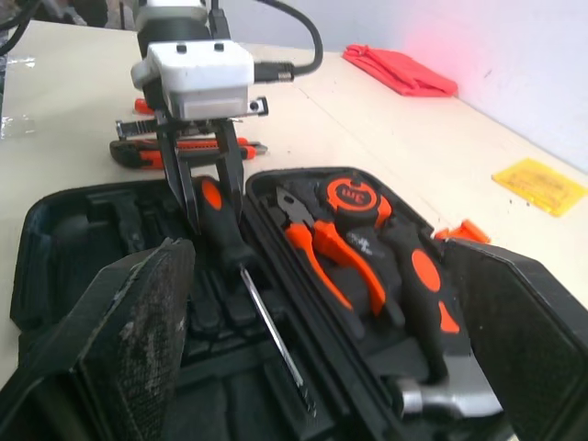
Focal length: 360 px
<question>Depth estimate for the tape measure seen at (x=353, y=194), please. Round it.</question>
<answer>Roughly 33 cm from the viewpoint.</answer>
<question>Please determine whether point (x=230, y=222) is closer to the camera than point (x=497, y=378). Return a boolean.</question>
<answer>False</answer>
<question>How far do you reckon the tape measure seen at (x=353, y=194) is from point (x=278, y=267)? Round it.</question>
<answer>Best guess: 12 cm.</answer>
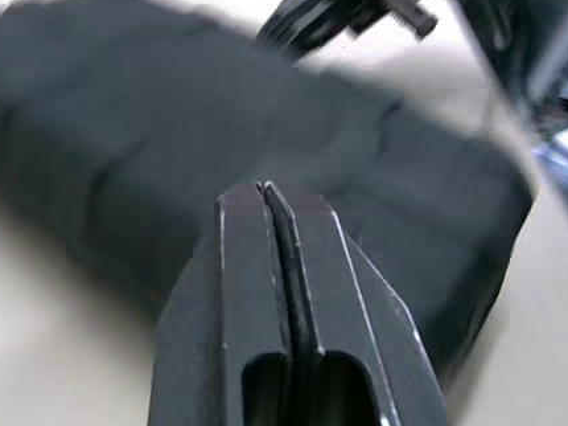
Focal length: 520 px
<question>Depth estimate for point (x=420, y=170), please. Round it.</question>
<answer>Roughly 20 cm from the viewpoint.</answer>
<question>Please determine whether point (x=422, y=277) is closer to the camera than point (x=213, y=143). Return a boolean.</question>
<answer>True</answer>
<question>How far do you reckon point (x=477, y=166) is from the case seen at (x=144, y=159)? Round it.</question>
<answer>Best guess: 13 cm.</answer>
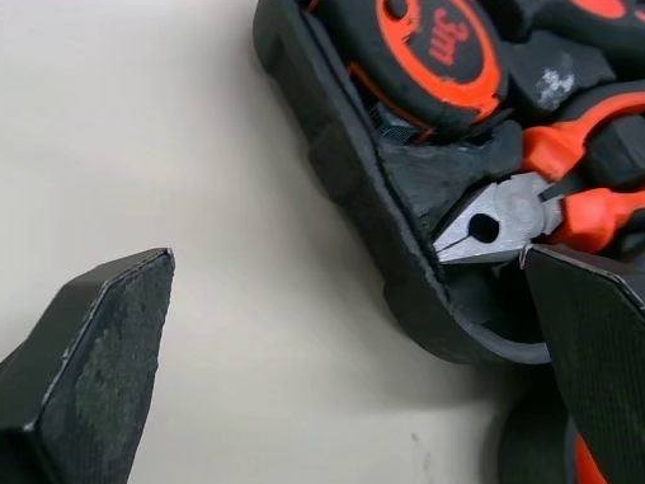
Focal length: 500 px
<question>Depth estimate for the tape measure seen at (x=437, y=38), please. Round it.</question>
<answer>Roughly 16 cm from the viewpoint.</answer>
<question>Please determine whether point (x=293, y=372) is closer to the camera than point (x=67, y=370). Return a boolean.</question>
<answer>False</answer>
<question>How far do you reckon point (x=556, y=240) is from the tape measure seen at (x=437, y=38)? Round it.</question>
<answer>Best guess: 8 cm.</answer>
